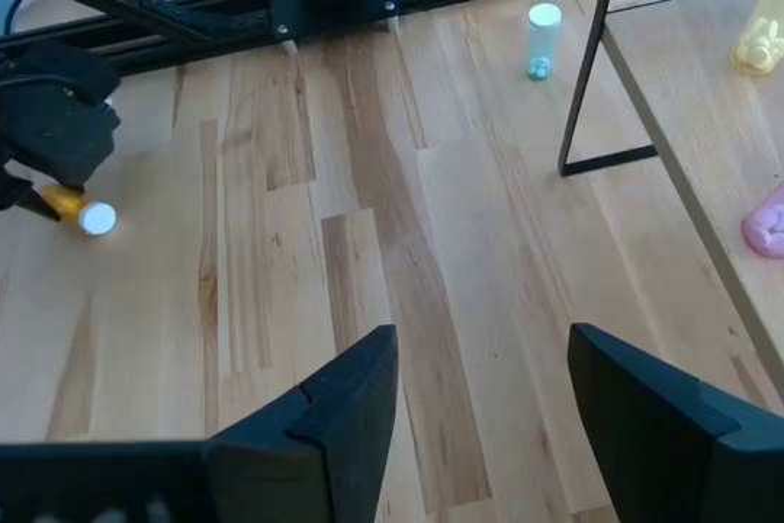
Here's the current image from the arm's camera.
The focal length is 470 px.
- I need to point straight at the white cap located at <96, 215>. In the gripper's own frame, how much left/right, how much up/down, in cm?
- 30.1 centimetres left, then 4.4 centimetres down
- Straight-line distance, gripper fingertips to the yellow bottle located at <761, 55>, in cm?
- about 21.6 centimetres
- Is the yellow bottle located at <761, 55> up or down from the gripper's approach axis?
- up
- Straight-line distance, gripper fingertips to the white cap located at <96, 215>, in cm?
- about 41.2 centimetres
